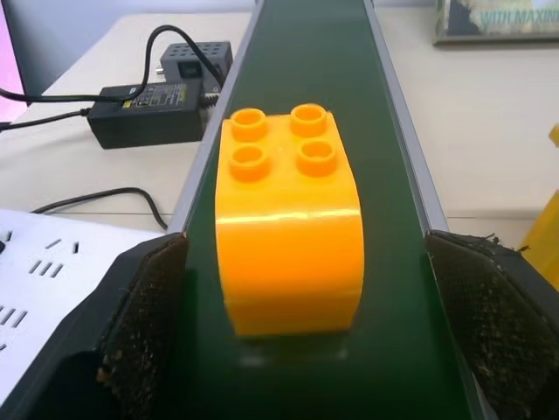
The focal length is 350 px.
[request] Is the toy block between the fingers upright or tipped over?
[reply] upright, studs on top
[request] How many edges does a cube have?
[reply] 12
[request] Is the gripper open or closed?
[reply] open
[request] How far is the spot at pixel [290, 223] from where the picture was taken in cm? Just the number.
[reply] 7
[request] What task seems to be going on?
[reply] picking up a toy block
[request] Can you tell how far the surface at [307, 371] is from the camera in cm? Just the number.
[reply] 8
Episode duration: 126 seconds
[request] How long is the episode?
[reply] 126 seconds
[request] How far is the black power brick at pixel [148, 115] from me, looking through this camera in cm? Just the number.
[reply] 26
